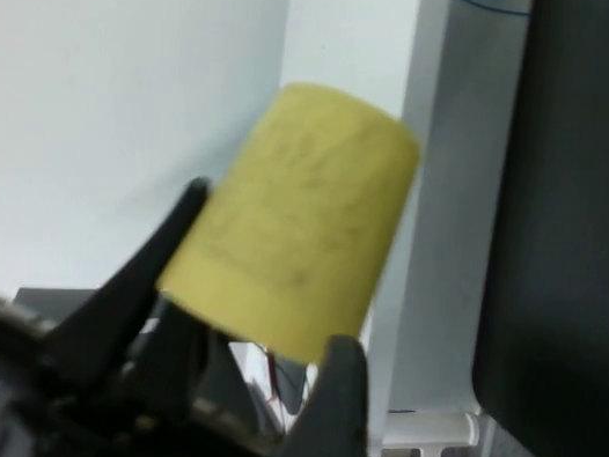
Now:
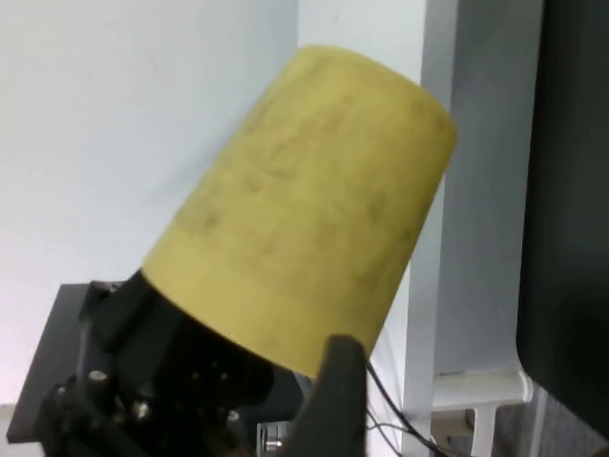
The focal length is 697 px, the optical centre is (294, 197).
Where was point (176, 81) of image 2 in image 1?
[157, 96]
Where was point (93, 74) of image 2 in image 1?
[74, 80]
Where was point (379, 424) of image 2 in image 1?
hidden
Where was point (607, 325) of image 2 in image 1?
[562, 359]
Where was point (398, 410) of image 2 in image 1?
hidden
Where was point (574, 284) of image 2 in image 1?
[533, 318]
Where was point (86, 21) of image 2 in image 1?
[73, 28]
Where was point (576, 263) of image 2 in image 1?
[536, 298]
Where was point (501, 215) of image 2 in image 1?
[464, 255]
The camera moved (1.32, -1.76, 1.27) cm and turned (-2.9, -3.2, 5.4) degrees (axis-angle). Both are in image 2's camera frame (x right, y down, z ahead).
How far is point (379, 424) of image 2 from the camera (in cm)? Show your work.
Match in image 1: hidden, so can't triangulate
Depth ≈ 81.2 cm
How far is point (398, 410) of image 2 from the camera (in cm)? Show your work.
Match in image 1: hidden, so can't triangulate
Depth ≈ 74.9 cm
